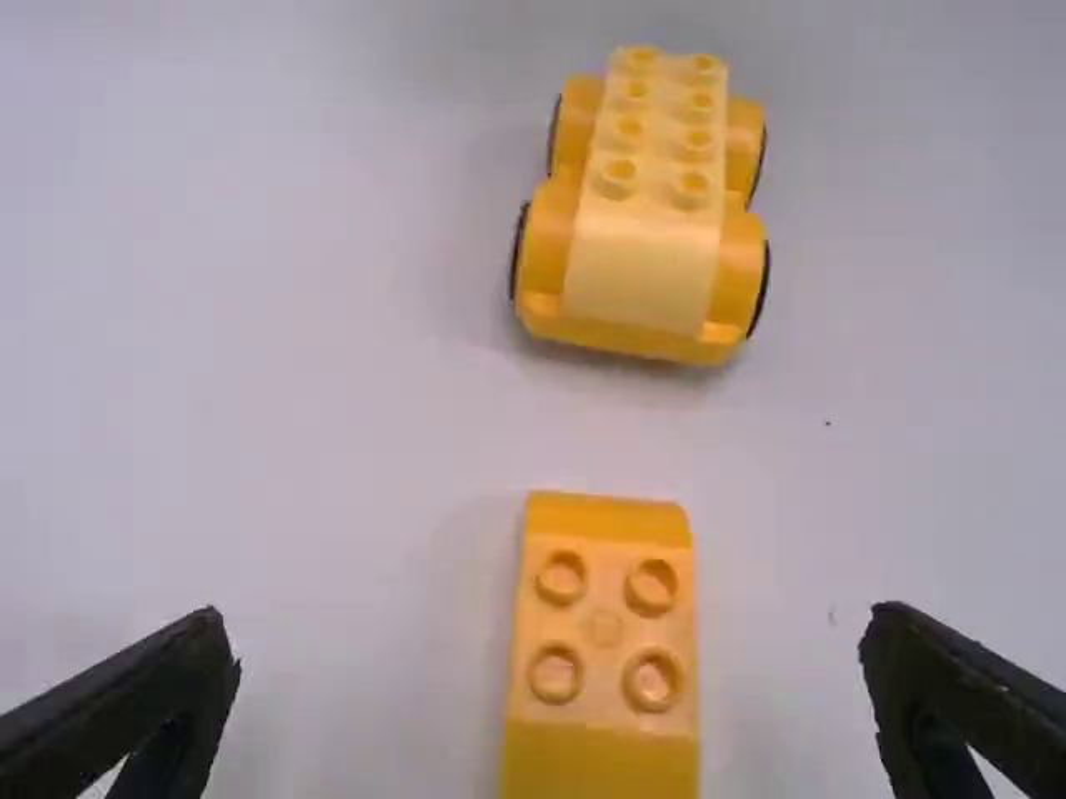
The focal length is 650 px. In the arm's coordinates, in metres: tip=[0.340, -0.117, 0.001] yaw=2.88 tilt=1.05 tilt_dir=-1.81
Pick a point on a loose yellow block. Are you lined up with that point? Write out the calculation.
Loose yellow block: pixel (607, 658)
Going straight down, the gripper lands at: (553, 666)
Gap right in the picture ≈ 0.010 m
Gap up in the picture ≈ 0.003 m
Picture right, in the arm's axes = (cos(yaw), sin(yaw)) = (cos(2.88), sin(2.88)) = (-0.966, 0.259)
Picture up, in the arm's axes = (-sin(yaw), cos(yaw)) = (-0.259, -0.966)
Move = gap right × picture right + gap up × picture up = 0.010 × (-0.966, 0.259) + 0.003 × (-0.259, -0.966) = (-0.010, 0.000) m
New position = tip + move = (0.340, -0.117) + (-0.010, 0.000) = (0.330, -0.117) m
Length of the move = √((-0.010)² + 0.000²) = 0.010 m
Lined up (within 0.02 m)? 0.010 < 0.02, so yes
